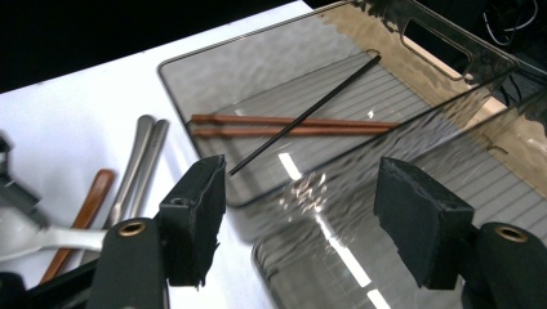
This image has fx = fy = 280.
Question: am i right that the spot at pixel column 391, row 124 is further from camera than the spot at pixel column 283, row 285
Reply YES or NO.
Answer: YES

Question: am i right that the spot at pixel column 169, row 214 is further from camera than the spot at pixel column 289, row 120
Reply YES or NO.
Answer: NO

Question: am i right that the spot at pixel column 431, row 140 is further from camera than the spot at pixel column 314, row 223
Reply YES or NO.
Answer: YES

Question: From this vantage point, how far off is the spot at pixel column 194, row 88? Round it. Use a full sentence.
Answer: In this image, the depth of the spot at pixel column 194, row 88 is roughly 0.27 meters.

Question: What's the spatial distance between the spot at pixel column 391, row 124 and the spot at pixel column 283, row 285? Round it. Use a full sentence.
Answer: The Euclidean distance from the spot at pixel column 391, row 124 to the spot at pixel column 283, row 285 measures 0.19 meters.

